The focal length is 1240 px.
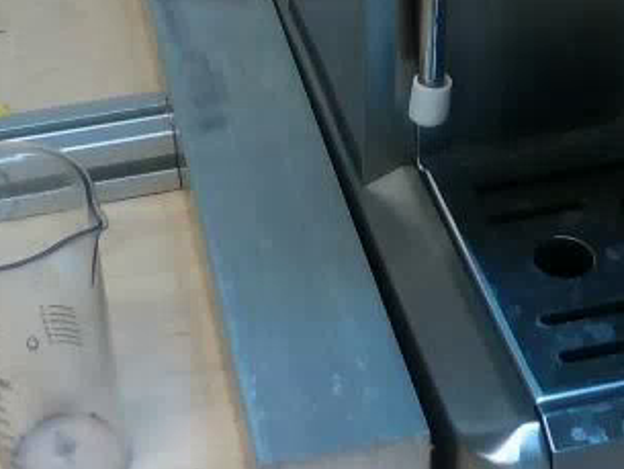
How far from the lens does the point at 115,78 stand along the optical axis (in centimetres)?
56.3

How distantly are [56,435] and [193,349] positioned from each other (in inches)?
3.34

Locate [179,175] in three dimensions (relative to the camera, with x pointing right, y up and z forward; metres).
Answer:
(-0.053, 0.024, 0.500)

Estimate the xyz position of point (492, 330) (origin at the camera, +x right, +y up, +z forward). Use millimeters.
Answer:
(54, -29, 370)

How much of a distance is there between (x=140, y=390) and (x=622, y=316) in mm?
165

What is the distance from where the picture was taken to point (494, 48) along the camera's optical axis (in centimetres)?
40.6

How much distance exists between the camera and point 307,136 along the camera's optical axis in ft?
1.467

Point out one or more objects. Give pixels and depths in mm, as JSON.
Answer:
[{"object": "aluminium bar", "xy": [293, 310], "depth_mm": 384}]

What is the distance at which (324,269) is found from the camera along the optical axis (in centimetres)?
39.7

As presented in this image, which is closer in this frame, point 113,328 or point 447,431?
point 447,431

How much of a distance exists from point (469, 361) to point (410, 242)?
55 mm

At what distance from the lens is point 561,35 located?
16.16 inches

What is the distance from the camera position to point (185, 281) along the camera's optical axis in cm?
46.7

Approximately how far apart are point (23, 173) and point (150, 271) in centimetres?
12.6

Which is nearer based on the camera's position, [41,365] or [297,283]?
[41,365]

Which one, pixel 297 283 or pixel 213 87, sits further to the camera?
pixel 213 87

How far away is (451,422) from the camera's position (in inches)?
13.81

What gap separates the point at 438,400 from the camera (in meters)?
0.358
